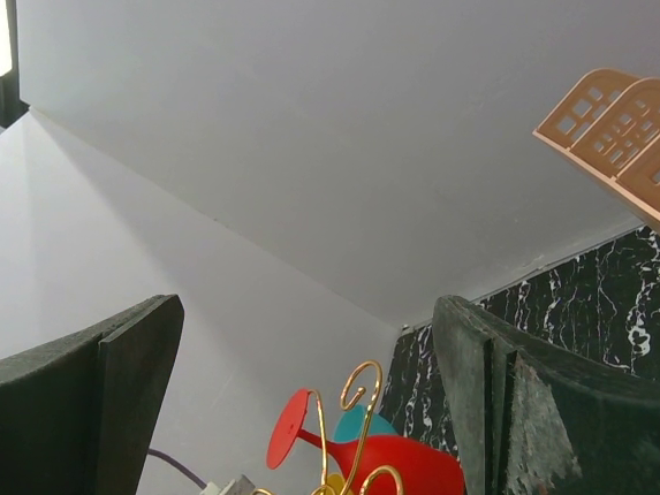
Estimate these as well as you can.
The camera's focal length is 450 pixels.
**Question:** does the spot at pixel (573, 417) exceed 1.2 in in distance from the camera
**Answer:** Yes.

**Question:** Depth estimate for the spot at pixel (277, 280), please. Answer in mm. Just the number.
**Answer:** 1021

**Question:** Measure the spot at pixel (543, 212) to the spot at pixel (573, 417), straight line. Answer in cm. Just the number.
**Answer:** 72.0

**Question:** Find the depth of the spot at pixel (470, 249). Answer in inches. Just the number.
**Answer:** 32.8

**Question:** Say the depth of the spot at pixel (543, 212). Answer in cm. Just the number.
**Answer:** 71.8

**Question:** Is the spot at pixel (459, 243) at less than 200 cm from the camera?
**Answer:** Yes.

